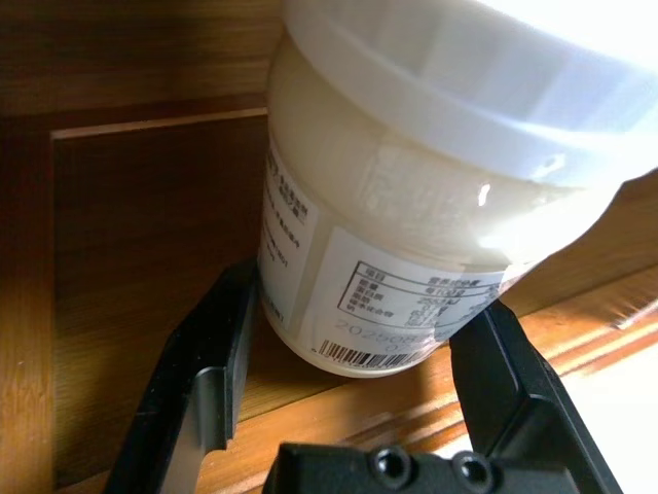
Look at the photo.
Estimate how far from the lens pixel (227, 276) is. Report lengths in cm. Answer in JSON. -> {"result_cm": 8.9}
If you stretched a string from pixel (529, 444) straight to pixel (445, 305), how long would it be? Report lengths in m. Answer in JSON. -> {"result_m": 0.032}
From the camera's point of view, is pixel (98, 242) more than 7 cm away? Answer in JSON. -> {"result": true}
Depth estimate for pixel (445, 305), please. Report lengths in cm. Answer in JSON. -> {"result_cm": 6.8}
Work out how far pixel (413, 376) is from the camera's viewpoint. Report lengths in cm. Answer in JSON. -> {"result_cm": 10.9}
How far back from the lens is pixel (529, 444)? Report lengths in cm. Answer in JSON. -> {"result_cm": 7.4}
